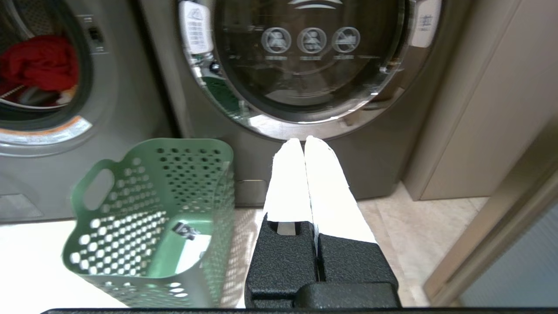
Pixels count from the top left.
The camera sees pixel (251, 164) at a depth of 817 millimetres.
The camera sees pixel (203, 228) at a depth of 897 millimetres.
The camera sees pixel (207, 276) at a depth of 572 millimetres.
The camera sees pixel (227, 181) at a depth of 672 millimetres.
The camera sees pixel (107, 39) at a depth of 597 millimetres.
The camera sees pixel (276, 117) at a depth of 693 millimetres.
